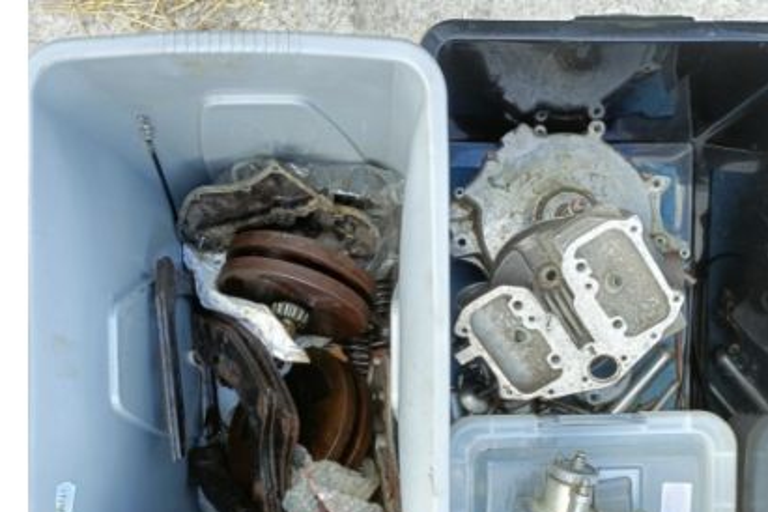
### The aluminium engine cover plate at (x=570, y=309) width? (Unit: centimeters) Roughly is fine. Just the number.
16

### distance from camera to the clear plastic container? (Unit: centimeters) Roughly is fine. Just the number.
128

### Using depth, how far is the clear plastic container at (x=630, y=479) from the aluminium engine cover plate at (x=570, y=309)? (Unit: centimeters) Roughly is fine. Just the number.
20

